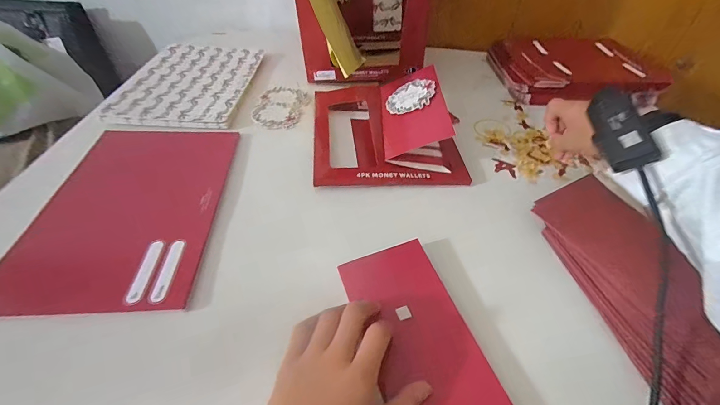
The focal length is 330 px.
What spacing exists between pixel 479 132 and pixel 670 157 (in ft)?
0.859

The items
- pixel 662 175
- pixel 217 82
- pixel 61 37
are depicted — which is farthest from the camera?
pixel 61 37

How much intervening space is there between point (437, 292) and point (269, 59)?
530 millimetres

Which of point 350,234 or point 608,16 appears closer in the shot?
point 350,234

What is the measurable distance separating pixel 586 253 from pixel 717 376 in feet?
0.387

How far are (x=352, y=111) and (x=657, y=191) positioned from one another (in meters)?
0.389

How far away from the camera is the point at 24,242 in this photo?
11.86 inches

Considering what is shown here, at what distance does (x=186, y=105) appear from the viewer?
1.574ft

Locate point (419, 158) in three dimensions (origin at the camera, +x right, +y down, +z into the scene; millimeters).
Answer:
(75, -56, 412)

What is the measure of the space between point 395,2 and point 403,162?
0.423 meters

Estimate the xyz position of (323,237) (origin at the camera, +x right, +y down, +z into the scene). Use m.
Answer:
(-0.038, 0.036, 0.338)

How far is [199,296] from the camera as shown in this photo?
0.955ft

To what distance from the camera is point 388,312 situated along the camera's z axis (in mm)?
285

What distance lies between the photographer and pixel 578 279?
0.317 metres

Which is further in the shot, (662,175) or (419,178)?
(419,178)

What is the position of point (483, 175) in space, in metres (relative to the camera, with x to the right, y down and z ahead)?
(0.161, -0.035, 0.426)

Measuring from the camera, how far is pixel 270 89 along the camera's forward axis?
0.552 metres

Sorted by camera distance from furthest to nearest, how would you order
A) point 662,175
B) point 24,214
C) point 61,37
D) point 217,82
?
1. point 61,37
2. point 217,82
3. point 24,214
4. point 662,175

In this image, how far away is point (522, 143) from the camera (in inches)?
19.07

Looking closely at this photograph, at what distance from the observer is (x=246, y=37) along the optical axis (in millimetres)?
730

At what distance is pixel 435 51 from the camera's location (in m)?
0.714

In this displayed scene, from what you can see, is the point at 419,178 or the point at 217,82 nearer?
the point at 419,178

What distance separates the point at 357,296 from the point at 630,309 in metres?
0.235
